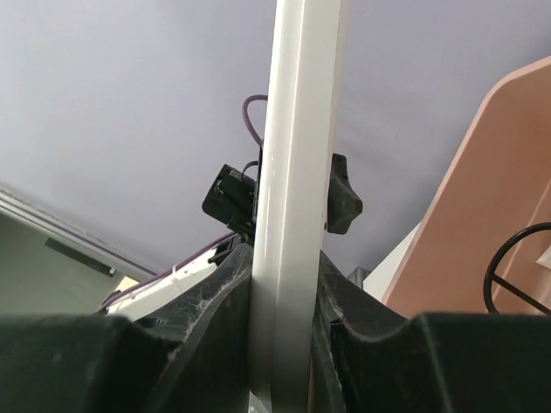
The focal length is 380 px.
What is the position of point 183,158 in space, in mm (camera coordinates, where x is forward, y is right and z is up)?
(741, -179, 94)

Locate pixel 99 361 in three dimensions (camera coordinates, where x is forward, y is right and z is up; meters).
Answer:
(0.033, -0.015, -0.013)

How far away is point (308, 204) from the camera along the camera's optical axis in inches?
3.72

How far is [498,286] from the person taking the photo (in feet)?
1.26

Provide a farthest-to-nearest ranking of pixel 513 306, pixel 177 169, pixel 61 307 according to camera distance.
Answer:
pixel 61 307 > pixel 177 169 > pixel 513 306

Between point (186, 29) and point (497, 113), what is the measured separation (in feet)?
1.57

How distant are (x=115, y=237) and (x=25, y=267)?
8.781 ft

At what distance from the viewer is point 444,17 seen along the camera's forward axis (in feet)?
1.78

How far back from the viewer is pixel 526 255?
383mm

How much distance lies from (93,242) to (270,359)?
90.3 centimetres

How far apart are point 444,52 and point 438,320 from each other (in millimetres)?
639

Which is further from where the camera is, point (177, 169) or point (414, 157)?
point (177, 169)

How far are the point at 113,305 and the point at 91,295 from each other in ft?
9.42

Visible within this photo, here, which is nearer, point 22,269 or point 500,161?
point 500,161

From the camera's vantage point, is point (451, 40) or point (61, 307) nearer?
point (451, 40)

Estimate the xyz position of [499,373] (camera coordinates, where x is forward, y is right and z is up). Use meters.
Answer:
(0.030, 0.018, -0.013)

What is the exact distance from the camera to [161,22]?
2.010 feet

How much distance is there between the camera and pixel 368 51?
584 mm

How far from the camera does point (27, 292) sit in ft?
9.52

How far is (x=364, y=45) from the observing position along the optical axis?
58.1cm

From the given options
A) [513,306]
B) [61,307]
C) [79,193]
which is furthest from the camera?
[61,307]

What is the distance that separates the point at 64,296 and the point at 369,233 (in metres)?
2.96

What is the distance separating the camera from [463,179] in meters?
0.38
